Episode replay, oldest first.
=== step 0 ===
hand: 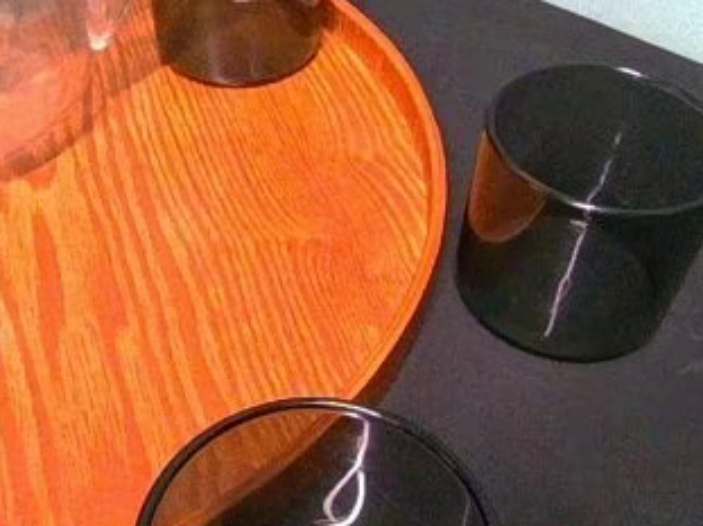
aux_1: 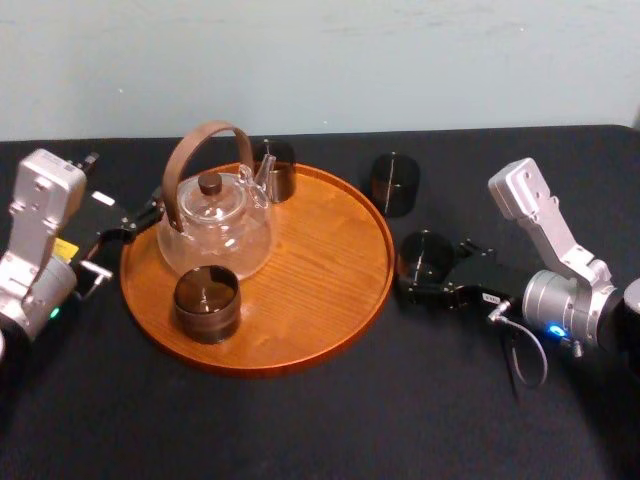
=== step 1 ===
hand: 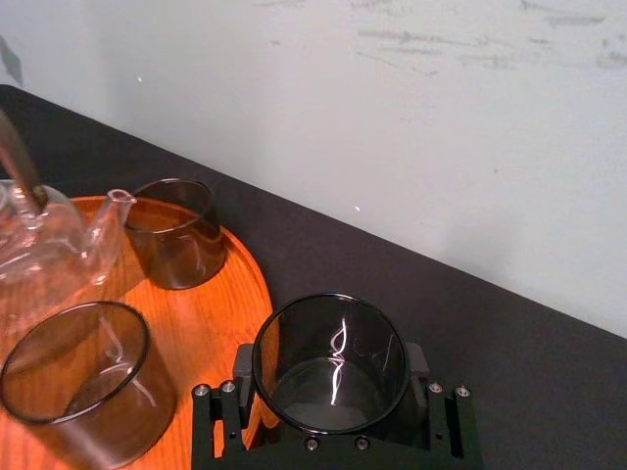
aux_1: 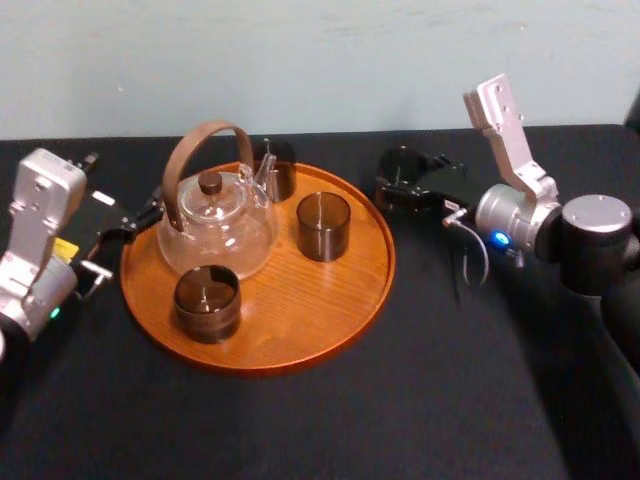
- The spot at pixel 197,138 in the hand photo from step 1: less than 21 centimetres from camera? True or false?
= False.
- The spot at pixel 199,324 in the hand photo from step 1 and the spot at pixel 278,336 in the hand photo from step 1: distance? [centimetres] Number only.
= 10.7
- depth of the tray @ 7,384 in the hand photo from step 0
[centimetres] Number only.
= 23.8
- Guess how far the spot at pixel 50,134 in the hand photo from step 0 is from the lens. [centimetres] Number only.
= 31.8
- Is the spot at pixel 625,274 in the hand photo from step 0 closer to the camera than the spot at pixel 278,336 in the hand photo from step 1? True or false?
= False.
